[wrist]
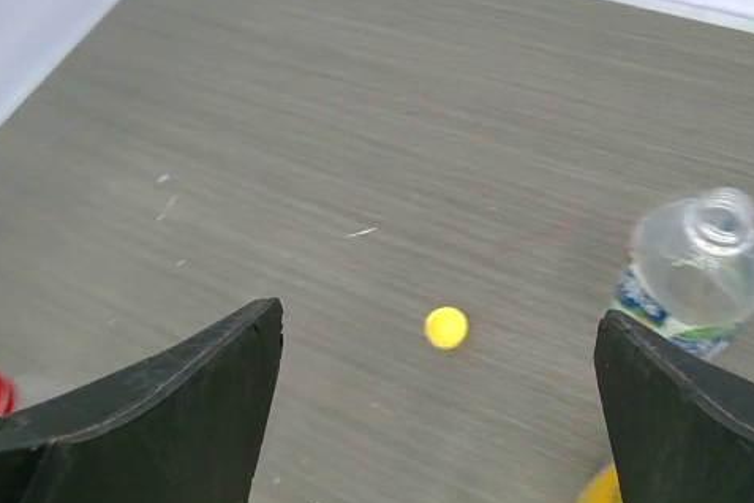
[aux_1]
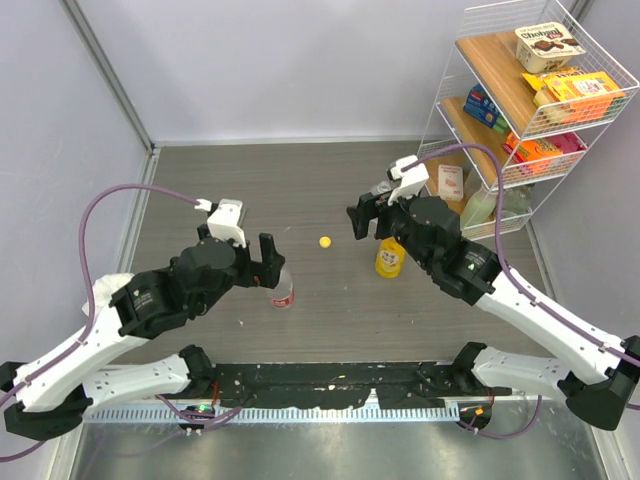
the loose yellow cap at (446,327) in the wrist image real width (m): 0.034
